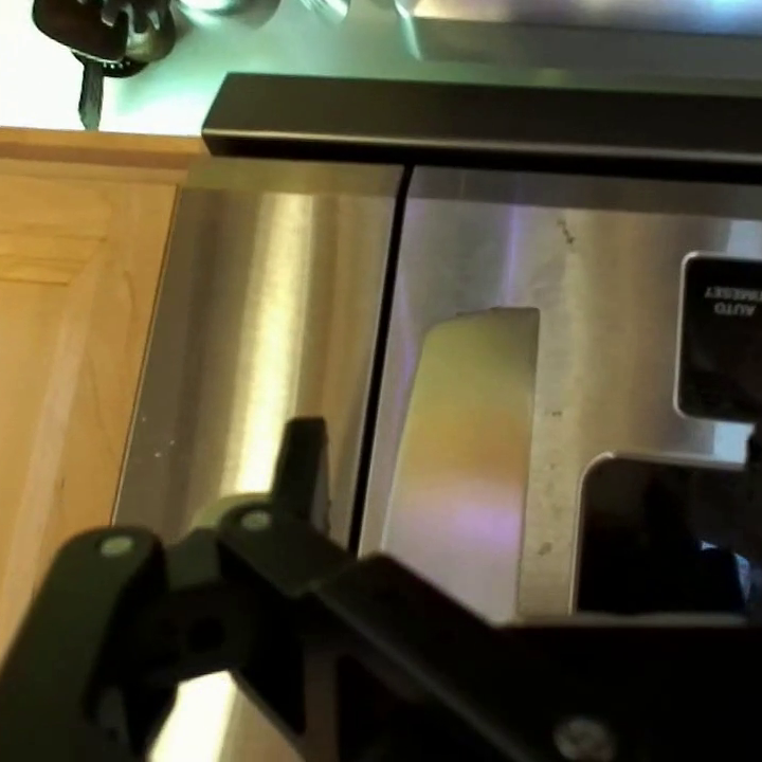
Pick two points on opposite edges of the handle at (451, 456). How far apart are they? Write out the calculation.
Real span ≈ 3.4 cm
Endpoints: (396, 451), (528, 465)
Span in the image = sqrt((528 - 396)^2 + (465 - 451)^2) = 133 px
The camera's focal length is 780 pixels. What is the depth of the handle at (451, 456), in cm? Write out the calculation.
Depth = focal length * real span / span in the image = 780 * 3.4 / 133 = 19.9 cm
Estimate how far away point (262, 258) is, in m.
0.244
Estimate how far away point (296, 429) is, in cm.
14.7
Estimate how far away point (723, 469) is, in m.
0.208
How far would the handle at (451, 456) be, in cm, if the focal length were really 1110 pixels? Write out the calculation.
Depth = focal length * real span / span in the image = 1110 * 3.4 / 133 = 28.4 cm
